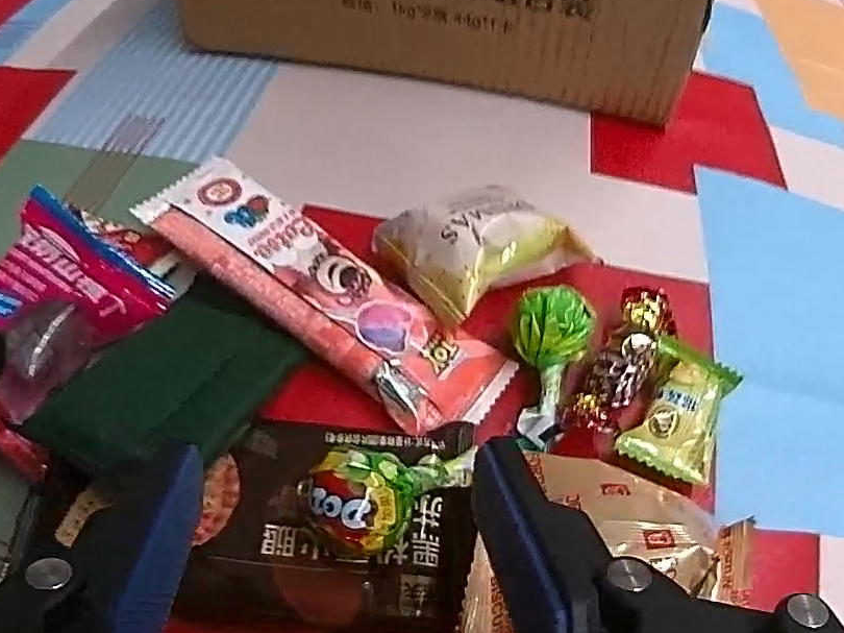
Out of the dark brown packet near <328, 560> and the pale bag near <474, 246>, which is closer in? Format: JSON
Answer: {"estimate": "dark brown packet"}
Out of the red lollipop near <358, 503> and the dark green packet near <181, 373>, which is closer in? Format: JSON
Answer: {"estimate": "red lollipop"}
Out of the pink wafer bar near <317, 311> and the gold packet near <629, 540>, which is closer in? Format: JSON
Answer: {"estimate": "gold packet"}
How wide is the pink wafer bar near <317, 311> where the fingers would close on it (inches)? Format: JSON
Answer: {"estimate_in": 1.2}
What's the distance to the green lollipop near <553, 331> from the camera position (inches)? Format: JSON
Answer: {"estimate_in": 6.7}
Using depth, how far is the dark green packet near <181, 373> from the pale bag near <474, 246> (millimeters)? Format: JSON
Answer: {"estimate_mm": 88}
